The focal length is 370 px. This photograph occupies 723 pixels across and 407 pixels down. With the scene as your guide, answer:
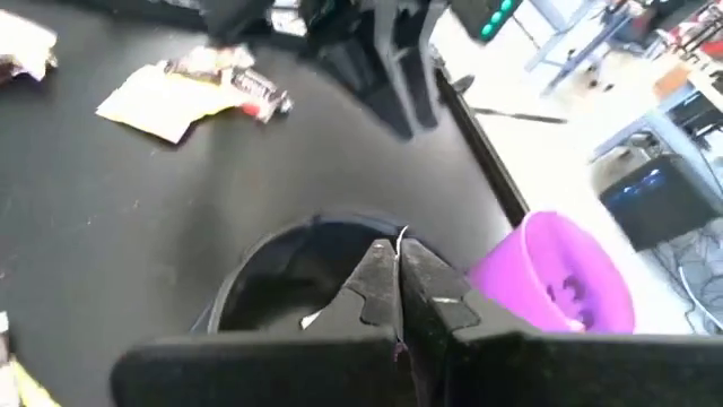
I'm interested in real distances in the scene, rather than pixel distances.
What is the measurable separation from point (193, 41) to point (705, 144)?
3.118 metres

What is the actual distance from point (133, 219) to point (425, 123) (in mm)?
257

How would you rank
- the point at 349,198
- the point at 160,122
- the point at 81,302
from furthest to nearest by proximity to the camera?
the point at 349,198
the point at 160,122
the point at 81,302

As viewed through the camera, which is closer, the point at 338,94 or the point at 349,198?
the point at 349,198

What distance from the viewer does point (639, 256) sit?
2.481m

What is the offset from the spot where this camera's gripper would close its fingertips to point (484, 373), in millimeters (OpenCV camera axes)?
(6, 4, -60)

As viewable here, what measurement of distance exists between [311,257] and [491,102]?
110.88 inches

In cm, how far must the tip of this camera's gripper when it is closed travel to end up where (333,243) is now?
17.5

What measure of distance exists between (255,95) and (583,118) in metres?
3.838

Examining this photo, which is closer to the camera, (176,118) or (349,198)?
(176,118)

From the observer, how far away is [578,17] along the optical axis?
109.97 inches

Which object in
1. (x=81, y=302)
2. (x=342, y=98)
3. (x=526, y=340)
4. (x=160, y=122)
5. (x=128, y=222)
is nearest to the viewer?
(x=526, y=340)

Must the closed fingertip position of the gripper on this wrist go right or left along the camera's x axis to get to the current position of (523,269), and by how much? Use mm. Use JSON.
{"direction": "right", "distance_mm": 142}

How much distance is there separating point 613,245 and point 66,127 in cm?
286.8

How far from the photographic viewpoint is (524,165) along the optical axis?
2466 mm

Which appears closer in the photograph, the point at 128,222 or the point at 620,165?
the point at 128,222

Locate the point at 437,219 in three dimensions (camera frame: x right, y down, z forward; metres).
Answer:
(0.103, 0.024, 0.489)

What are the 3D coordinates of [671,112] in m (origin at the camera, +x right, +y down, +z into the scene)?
(2.195, -0.626, 2.560)

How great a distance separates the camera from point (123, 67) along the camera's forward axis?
395 millimetres

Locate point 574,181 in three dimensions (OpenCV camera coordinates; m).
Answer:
(1.569, -0.146, 2.672)

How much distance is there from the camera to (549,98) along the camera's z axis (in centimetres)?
333.6

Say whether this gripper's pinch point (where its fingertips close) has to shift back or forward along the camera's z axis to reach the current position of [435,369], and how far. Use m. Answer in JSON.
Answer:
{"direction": "back", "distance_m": 0.038}

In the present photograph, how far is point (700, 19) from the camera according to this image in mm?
2805

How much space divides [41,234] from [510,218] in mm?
554

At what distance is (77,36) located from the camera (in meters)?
0.391

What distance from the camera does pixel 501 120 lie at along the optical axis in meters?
2.685

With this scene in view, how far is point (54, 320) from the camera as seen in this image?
0.253 metres
